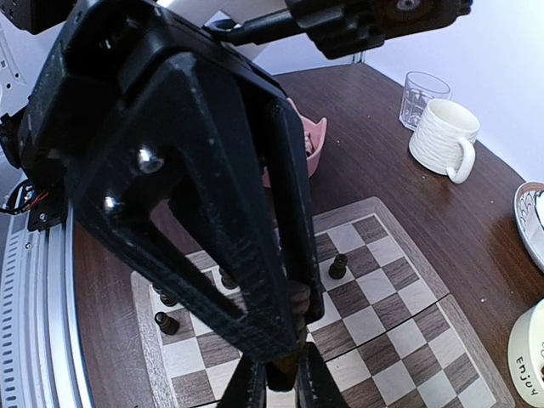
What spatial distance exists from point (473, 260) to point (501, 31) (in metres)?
0.431

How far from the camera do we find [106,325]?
240mm

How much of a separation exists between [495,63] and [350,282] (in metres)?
0.509

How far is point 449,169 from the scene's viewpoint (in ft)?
1.230

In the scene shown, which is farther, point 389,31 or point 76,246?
point 76,246

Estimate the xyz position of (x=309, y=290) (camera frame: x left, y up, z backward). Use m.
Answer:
(-0.011, -0.029, -0.092)

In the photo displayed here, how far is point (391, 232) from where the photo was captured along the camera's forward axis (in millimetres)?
295

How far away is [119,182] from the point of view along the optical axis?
70mm

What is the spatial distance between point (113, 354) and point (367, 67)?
781mm

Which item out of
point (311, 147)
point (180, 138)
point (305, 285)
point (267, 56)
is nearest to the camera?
point (180, 138)

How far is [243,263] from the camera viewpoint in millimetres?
68

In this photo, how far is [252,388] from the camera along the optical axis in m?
0.065

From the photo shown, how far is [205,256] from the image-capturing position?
10.86 inches

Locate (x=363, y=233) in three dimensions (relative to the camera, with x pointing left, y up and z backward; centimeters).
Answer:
(-9.2, -3.4, -29.5)

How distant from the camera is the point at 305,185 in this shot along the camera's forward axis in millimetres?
99

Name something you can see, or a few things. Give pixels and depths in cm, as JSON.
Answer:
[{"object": "board", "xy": [383, 288], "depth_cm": 25.1}, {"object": "pink bowl", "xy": [313, 140], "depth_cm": 40.6}]

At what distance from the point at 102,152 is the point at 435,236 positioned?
356mm

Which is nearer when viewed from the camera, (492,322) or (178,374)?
(178,374)
